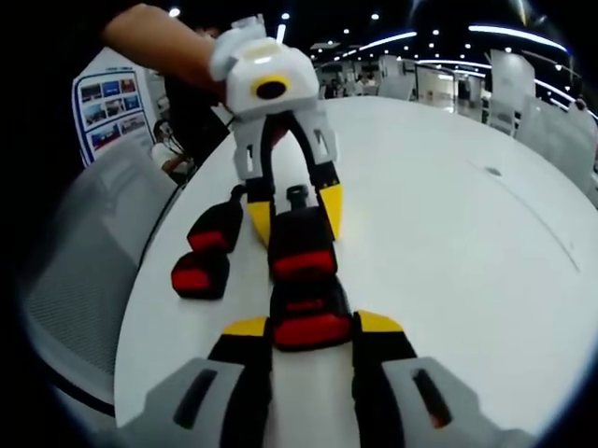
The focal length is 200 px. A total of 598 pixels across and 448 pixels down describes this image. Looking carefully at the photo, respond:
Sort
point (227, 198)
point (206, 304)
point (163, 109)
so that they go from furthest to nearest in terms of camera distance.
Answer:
point (163, 109)
point (227, 198)
point (206, 304)

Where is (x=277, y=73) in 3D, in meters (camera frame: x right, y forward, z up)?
(-0.017, 0.093, 0.096)

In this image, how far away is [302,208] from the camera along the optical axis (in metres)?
0.191

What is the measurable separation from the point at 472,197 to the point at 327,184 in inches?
8.28

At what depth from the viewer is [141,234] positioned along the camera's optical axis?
253 mm

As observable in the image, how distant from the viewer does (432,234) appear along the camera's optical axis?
0.166 meters

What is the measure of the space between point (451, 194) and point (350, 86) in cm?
594.2

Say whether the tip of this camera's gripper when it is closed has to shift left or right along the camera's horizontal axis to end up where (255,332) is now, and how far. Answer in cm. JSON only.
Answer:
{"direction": "left", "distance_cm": 2.8}

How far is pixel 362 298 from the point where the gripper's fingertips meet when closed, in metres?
0.040

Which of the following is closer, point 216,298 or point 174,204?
point 216,298

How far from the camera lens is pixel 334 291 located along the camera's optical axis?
0.116 meters

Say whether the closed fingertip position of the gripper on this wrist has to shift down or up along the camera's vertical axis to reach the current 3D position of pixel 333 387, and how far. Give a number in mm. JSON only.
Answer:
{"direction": "down", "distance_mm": 36}

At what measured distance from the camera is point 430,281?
0.428 feet

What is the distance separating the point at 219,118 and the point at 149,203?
88.2 centimetres

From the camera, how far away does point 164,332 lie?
0.424 ft

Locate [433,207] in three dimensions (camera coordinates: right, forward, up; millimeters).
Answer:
(149, 194, 24)

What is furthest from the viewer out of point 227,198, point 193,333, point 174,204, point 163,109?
point 163,109

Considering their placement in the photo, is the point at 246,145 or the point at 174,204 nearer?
the point at 246,145

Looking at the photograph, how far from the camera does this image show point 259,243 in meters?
0.201

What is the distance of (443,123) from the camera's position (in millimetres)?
504

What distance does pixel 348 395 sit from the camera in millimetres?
84

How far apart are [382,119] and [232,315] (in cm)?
68.4

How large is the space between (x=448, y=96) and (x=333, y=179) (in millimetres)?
6362

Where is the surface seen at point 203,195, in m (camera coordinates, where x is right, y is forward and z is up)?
(-0.191, 0.328, 0.062)

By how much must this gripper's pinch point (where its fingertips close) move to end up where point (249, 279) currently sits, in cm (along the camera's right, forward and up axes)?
(-5.5, 4.1, 1.6)

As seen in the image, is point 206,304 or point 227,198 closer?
point 206,304

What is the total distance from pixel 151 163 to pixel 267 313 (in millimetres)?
412
